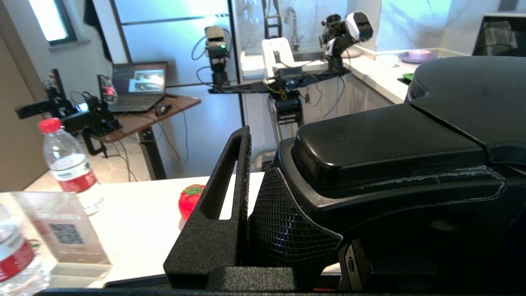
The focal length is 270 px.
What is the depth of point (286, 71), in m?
1.281
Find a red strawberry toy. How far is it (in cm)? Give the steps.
Location: (190, 194)
Opposite edges: (180, 213), (196, 184)
Size in the image = sqrt((196 - 180)**2 + (213 - 184)**2) = 33 px
Real size ~ 6.2 cm
Depth = focal length * real size / size in the image = 270 * 6.2 / 33 = 50.7 cm
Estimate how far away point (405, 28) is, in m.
1.426
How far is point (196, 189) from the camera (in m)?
0.518
